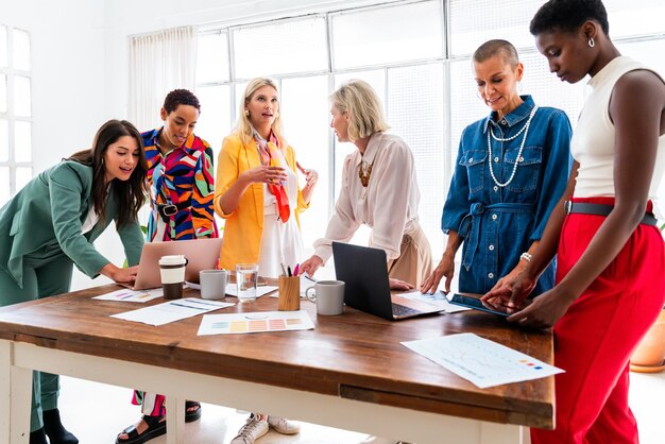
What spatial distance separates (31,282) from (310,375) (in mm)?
1670

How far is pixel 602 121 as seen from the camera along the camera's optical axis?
4.00ft

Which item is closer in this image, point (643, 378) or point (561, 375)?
point (561, 375)

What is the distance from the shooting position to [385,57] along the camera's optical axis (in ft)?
14.7

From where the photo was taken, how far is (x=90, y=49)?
17.1 feet

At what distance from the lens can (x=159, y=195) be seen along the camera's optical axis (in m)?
2.58

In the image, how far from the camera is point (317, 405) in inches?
40.8

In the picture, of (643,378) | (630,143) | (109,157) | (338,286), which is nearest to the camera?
(630,143)

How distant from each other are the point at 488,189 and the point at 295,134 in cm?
331

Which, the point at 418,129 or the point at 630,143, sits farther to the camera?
the point at 418,129

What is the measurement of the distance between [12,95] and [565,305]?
4.88 m

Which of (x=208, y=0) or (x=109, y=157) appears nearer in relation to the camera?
(x=109, y=157)

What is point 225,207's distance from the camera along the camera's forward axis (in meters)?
2.38

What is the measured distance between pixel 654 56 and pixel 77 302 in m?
4.07

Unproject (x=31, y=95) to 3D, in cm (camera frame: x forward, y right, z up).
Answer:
(459, -272, 115)

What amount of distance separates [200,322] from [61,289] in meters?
1.29

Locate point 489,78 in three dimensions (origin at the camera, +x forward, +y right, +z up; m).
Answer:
(1.73, 0.53, 0.49)

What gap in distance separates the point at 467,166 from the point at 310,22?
3365mm

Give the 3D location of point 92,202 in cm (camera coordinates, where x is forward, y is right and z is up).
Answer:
(212, -100, 8)

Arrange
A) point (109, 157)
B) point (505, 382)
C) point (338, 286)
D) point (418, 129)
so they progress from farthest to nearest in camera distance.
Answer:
1. point (418, 129)
2. point (109, 157)
3. point (338, 286)
4. point (505, 382)

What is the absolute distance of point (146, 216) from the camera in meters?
5.07

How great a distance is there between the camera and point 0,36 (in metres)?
4.36

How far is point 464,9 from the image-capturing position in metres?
4.14
